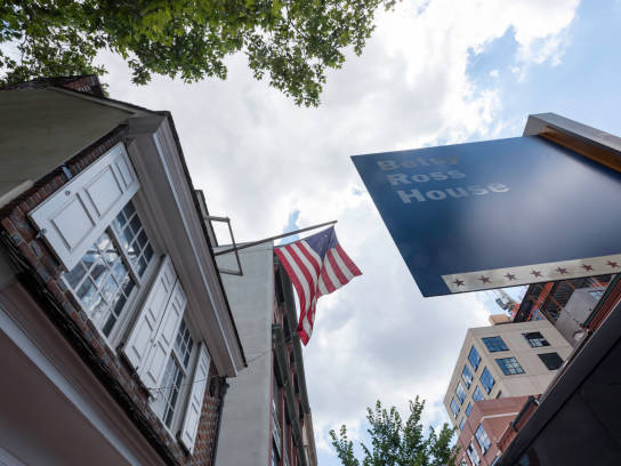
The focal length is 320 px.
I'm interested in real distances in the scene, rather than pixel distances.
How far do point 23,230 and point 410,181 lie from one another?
3570mm

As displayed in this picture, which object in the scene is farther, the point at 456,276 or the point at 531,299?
the point at 531,299

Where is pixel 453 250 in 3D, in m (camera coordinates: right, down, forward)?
(1.03, 0.13, 2.27)

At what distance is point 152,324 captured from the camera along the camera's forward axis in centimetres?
516

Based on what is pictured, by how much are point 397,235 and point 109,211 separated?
3852 mm

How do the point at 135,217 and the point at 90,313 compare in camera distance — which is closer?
the point at 90,313

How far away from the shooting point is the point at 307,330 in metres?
8.38

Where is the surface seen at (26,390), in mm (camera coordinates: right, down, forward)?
(-2715, 1504, 3063)

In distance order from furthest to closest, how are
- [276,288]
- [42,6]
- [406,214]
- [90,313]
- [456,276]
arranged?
[276,288] > [42,6] > [90,313] > [406,214] > [456,276]

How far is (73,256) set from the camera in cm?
347

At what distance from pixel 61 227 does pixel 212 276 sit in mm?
3689

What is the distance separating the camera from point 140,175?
210 inches

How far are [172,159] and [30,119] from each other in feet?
6.45

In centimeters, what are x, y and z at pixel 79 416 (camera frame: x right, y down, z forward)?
(-247, 196, 341)

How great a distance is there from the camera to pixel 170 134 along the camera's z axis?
17.8ft

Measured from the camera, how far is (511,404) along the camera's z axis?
35.4 metres

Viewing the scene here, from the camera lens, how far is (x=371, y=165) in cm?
328

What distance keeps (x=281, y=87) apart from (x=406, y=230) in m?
8.17

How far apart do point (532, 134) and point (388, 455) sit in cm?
1366

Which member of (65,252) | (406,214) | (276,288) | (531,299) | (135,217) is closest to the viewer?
(406,214)

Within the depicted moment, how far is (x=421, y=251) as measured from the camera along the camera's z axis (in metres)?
2.27

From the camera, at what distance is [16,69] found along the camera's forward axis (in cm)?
865

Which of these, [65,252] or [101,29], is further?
[101,29]
